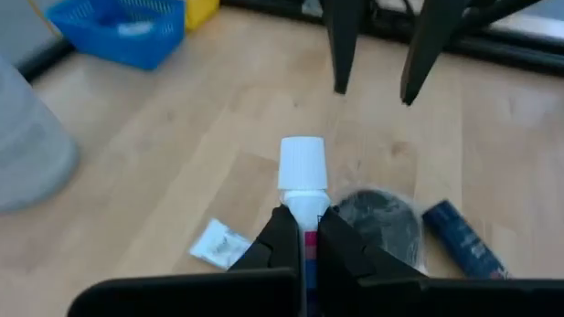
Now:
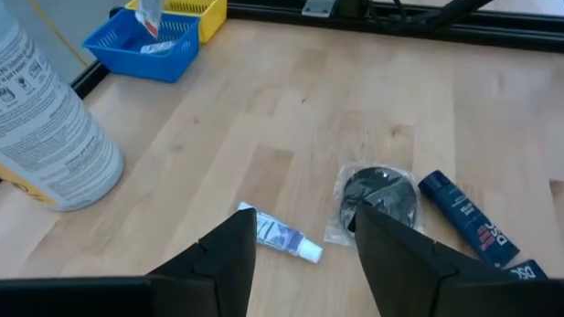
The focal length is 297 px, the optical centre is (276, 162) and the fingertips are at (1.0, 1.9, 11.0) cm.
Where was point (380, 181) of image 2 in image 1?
[378, 206]
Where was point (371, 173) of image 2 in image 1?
[368, 196]
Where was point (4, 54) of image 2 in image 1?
out of view
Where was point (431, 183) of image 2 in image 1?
[438, 216]
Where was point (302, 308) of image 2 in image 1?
out of view
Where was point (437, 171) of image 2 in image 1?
[445, 201]
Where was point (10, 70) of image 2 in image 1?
out of view
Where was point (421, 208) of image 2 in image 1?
[424, 243]
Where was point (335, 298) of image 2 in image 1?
out of view
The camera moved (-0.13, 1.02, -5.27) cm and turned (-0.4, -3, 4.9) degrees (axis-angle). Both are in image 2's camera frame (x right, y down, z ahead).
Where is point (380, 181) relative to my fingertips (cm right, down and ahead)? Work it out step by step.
Same point in image 1: (378, 206)
Lens distortion: small
With the camera's turn undone = (378, 206) rotated by (0.4, 3, -4.9) degrees = (399, 195)
Disparity in x = 399 - 380 = 19 px
Pixels from centre = 399 - 276 = 123 px
Depth = (focal length × move right - pixels from centre × move ahead) / disparity = (297 × (-0.13) - 123 × (-5.27)) / 19 = (-38.61 - (-648.21)) / 19 = 609.6 / 19 = 32.1 cm
Right of the camera = (x - centre x) × depth / focal length = (380 - 276) × 32.1 / 297 = 11.2 cm
Down from the camera = (y - centre y) × depth / focal length = (181 - 162) × 32.1 / 297 = 2.1 cm
From the fingertips = (right, down, depth) - fingertips = (11.2, 2.1, 32.1) - (1.0, 1.9, 11.0) = (10.2, 0.2, 21.1) cm
Between the fingers? no
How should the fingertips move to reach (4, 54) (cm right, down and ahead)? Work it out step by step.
Same point in image 1: out of view, so can't triangulate
Depth by eye ≈ 22.4 cm
Right of the camera ≈ -20.8 cm
Down from the camera ≈ -8.3 cm
From the fingertips = (right, down, depth) - fingertips = (-20.8, -8.3, 22.4) - (1.0, 1.9, 11.0) = (-21.8, -10.2, 11.4) cm
Between the fingers? no
